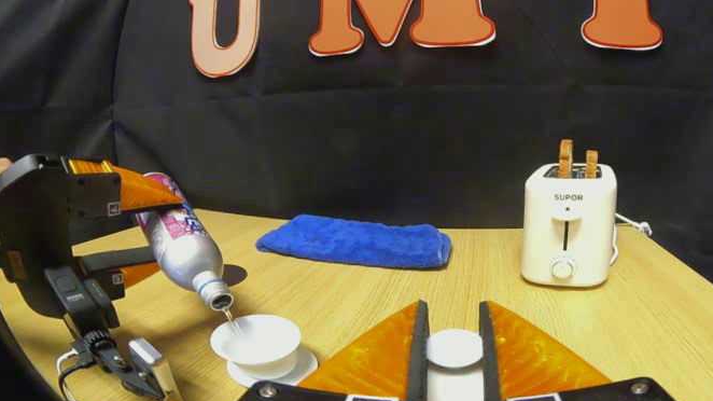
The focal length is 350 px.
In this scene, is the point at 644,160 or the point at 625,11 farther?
the point at 644,160

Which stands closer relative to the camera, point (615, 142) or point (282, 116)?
point (615, 142)

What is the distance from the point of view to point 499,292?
1.224 ft

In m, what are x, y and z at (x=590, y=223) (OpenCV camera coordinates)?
(0.241, 0.036, 0.297)

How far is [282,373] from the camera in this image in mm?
233

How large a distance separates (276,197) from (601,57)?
0.680 m

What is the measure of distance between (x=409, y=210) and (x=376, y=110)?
210 mm

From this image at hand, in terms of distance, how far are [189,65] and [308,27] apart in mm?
355

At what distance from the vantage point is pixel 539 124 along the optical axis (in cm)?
45.9

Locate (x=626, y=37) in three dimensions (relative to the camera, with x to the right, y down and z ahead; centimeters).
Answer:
(38.4, -26.8, 32.8)

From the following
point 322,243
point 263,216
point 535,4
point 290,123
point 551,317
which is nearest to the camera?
point 551,317

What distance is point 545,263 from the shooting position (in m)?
0.343

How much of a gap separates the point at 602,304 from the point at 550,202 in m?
0.147

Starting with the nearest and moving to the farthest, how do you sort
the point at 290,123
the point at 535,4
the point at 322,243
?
the point at 535,4, the point at 322,243, the point at 290,123

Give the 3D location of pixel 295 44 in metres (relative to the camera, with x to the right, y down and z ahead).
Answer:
(-0.131, -0.321, 0.580)

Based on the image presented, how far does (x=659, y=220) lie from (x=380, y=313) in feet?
1.648

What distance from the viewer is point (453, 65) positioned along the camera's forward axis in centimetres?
47.7

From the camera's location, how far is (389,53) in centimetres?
51.3

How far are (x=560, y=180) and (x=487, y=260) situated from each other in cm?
19.6

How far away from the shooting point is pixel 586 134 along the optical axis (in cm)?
43.0

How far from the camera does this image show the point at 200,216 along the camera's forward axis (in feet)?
2.611

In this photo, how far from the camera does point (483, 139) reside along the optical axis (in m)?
0.508
